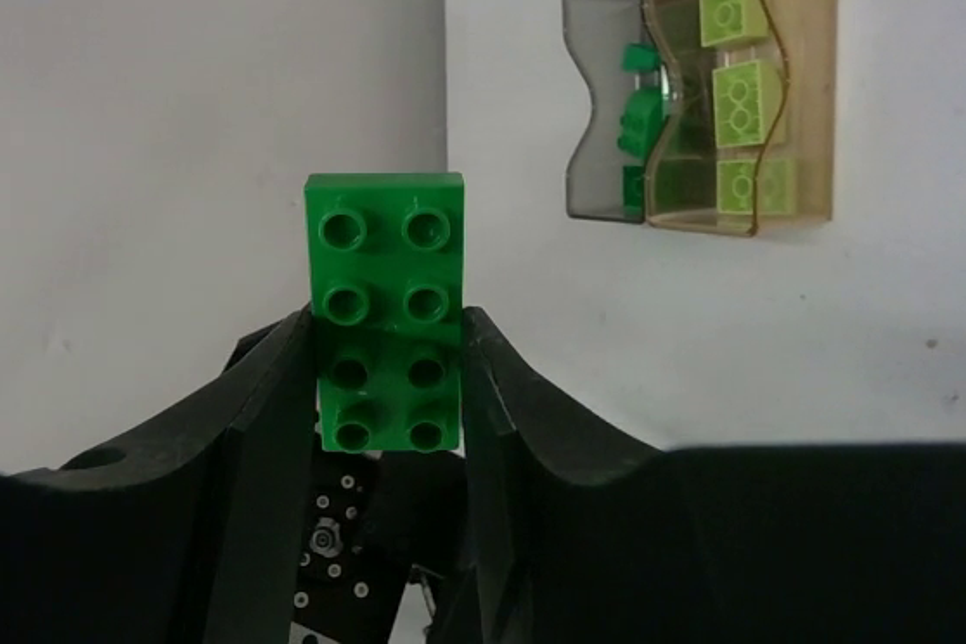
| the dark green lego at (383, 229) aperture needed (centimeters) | 3.0 |
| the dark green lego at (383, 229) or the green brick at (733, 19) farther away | green brick |
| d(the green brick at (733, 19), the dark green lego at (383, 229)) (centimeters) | 34.7 |
